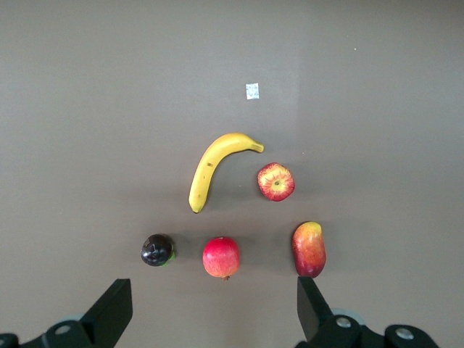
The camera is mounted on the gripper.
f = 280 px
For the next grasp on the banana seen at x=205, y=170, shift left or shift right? Left.
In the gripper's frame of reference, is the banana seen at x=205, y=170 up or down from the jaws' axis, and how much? Up 4.3 centimeters.
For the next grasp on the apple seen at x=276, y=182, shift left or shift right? Right.
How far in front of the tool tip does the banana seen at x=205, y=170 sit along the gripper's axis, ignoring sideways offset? About 38.0 centimeters.
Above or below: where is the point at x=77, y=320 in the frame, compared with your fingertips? Below.
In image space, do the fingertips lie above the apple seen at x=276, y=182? No.
